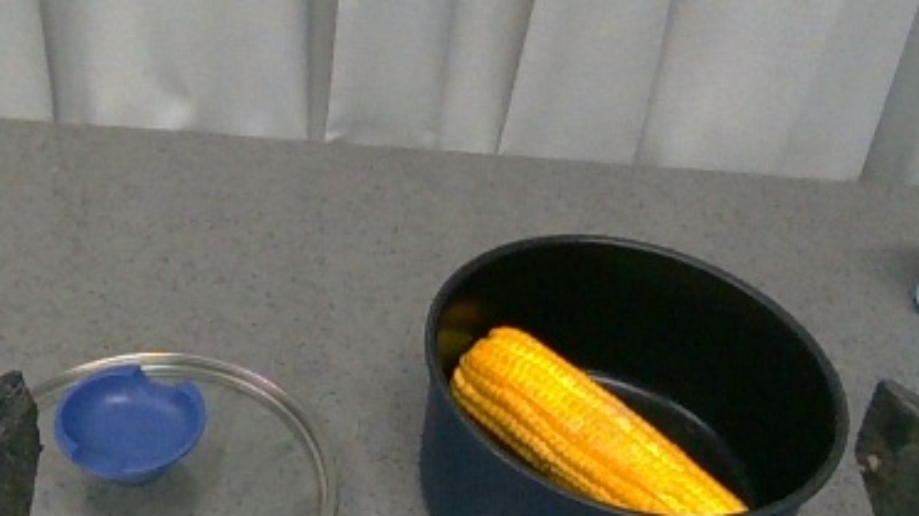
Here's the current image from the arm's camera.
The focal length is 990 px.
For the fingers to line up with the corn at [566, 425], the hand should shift 8.1 cm right.
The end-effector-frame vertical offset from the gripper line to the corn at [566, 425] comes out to 21.0 cm down.
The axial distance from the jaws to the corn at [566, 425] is 23.8 cm.
